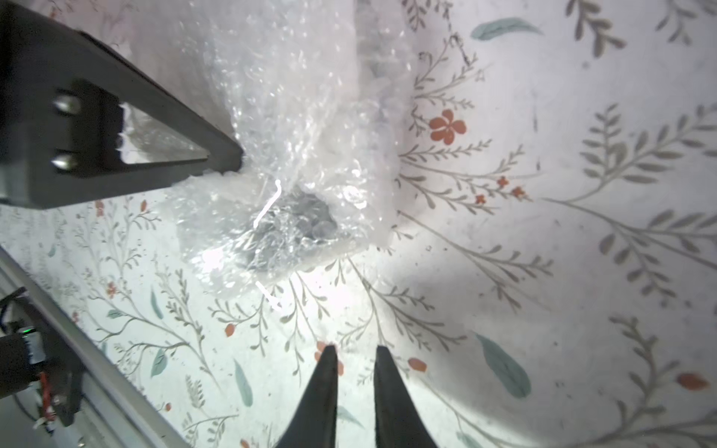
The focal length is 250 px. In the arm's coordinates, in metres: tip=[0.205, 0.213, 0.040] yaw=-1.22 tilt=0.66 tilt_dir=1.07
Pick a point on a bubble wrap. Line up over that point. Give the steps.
Bubble wrap: at (292, 72)
Spot straight below the gripper: (385, 332)
Error right in the picture ≈ -0.022 m
Error up in the picture ≈ 0.103 m
Picture right, in the arm's axes = (cos(yaw), sin(yaw)) = (cos(-1.22), sin(-1.22)) = (0.344, -0.939)
Picture up, in the arm's axes = (-sin(yaw), cos(yaw)) = (0.939, 0.344)
Move = error right · picture right + error up · picture up = -0.022 · (0.344, -0.939) + 0.103 · (0.939, 0.344) = (0.089, 0.056) m
Target = tip + move = (0.205, 0.213) + (0.089, 0.056) = (0.294, 0.269) m
Length of the move = √(0.089² + 0.056²) = 0.105 m
Lined up to begin with (within 0.02 m)? 0.105 ≥ 0.02, so no
